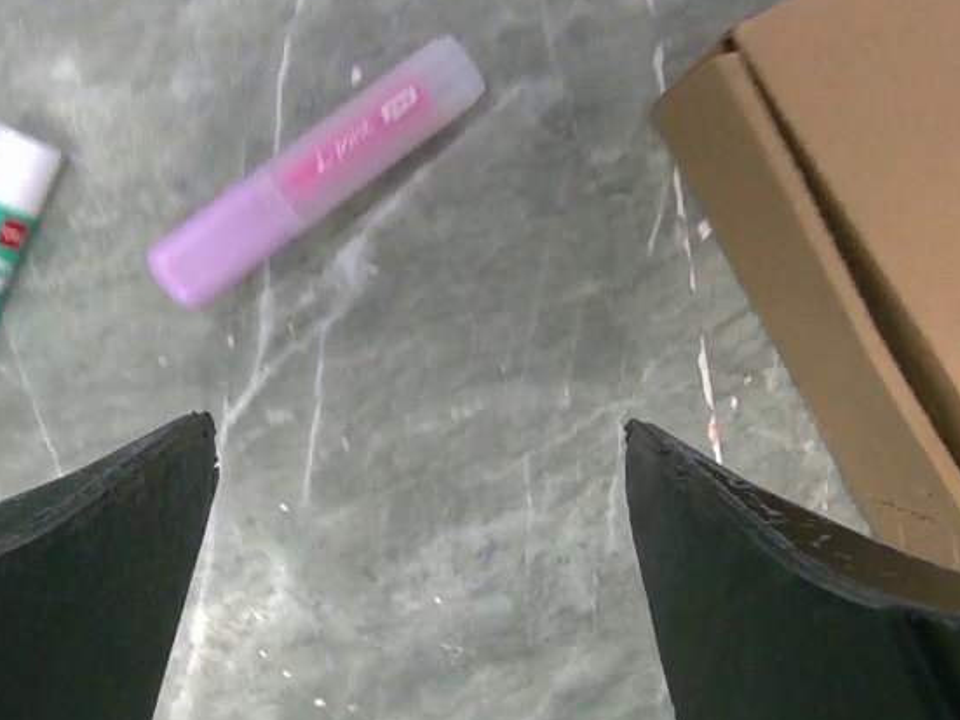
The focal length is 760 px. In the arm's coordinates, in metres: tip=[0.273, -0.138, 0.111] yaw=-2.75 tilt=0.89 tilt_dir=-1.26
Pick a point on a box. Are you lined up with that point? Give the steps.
Box: at (926, 131)
Where the gripper would land if it went straight down: (399, 395)
Offset right in the image: about 0.131 m
Offset up in the image: about 0.074 m
Image right, in the arm's axes = (cos(yaw), sin(yaw)) = (cos(-2.75), sin(-2.75)) = (-0.924, -0.382)
Image up, in the arm's axes = (-sin(yaw), cos(yaw)) = (0.382, -0.924)
Move = offset right * image right + offset up * image up = 0.131 * (-0.924, -0.382) + 0.074 * (0.382, -0.924) = (-0.093, -0.118) m
New position = tip + move = (0.273, -0.138) + (-0.093, -0.118) = (0.180, -0.256) m
Length of the move = sqrt((-0.093)^2 + (-0.118)^2) = 0.150 m
Lined up (within 0.02 m)? 0.150 >= 0.02, so no
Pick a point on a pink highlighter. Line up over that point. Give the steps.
Pink highlighter: at (406, 105)
Where the gripper would land if it went straight down: (399, 395)
Offset right in the image: about 0.001 m
Offset up in the image: about 0.091 m
Image right, in the arm's axes = (cos(yaw), sin(yaw)) = (cos(-2.75), sin(-2.75)) = (-0.924, -0.382)
Image up, in the arm's axes = (-sin(yaw), cos(yaw)) = (0.382, -0.924)
Move = offset right * image right + offset up * image up = 0.001 * (-0.924, -0.382) + 0.091 * (0.382, -0.924) = (0.034, -0.084) m
New position = tip + move = (0.273, -0.138) + (0.034, -0.084) = (0.307, -0.222) m
Length of the move = sqrt(0.034^2 + (-0.084)^2) = 0.091 m
Lined up before the move (within 0.02 m)? 0.091 >= 0.02, so no
